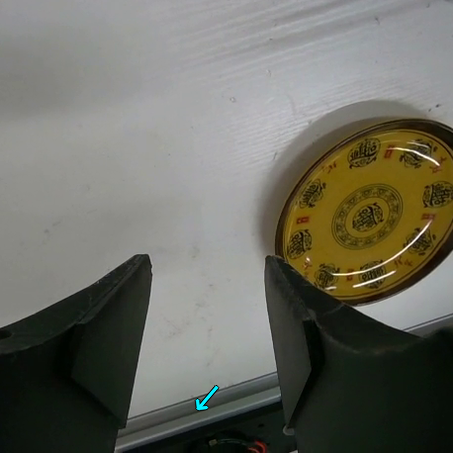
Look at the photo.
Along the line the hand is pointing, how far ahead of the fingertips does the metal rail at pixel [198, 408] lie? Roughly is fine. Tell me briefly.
1 cm forward.
